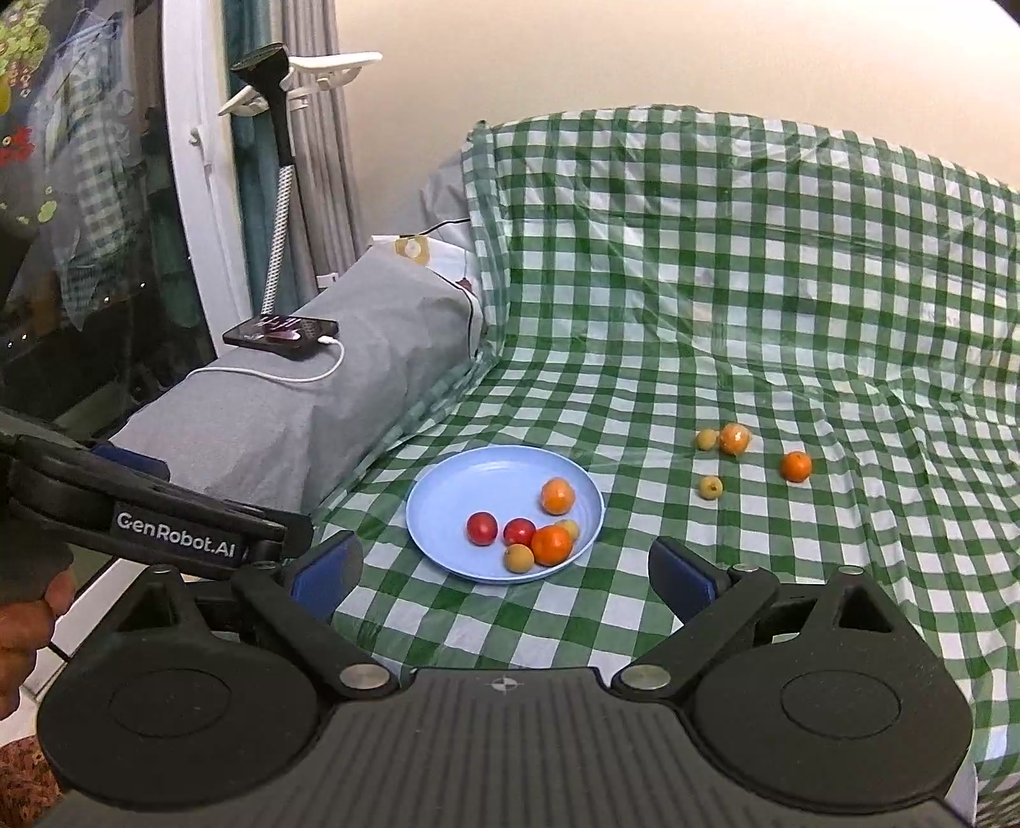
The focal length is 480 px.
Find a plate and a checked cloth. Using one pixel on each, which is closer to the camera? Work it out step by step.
Plate: pixel (440, 542), depth ≈ 45.3 cm
Checked cloth: pixel (702, 306), depth ≈ 71.6 cm
Depths: 45.3 < 71.6
Closer: plate
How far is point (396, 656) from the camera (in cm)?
36.0
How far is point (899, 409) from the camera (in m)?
0.55
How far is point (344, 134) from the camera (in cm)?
99.8
